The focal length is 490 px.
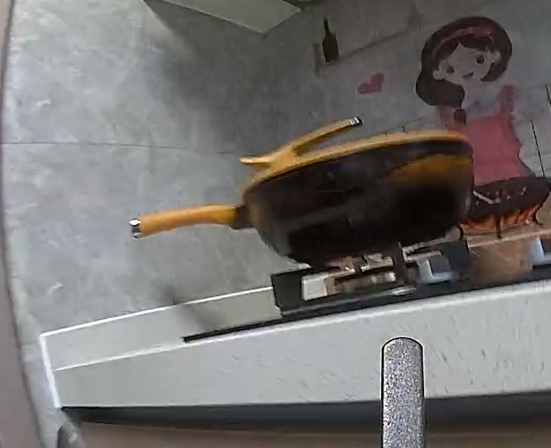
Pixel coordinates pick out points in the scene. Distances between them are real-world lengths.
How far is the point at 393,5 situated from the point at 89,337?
82.7cm

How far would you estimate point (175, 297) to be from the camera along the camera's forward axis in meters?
0.837

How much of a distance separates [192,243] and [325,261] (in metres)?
0.356

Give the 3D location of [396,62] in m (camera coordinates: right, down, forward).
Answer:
(0.221, -0.330, 0.928)

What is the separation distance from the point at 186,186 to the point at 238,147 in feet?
0.558

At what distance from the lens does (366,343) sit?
0.278 meters

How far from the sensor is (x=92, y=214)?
759 mm

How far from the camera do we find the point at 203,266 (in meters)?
0.899

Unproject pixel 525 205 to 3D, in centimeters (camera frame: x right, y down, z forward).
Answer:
(41.5, -4.6, 75.4)

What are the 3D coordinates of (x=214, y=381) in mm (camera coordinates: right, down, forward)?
(-51, 121, 374)

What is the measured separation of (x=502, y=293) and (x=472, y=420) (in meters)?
0.088

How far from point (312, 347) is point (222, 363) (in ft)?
0.307

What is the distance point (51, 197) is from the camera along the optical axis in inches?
28.01

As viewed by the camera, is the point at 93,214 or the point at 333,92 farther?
the point at 333,92

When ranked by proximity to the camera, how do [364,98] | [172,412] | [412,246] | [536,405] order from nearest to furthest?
[536,405] < [172,412] < [412,246] < [364,98]

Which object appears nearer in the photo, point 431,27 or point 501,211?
point 501,211

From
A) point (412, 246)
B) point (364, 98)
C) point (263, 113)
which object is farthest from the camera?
point (263, 113)

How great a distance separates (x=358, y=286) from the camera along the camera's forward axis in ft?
2.039

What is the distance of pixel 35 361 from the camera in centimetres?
62.7

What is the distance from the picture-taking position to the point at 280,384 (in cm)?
32.5

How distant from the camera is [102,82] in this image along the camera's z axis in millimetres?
820

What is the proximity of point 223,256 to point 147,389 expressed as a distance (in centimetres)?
50.3

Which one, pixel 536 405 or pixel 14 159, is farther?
pixel 14 159
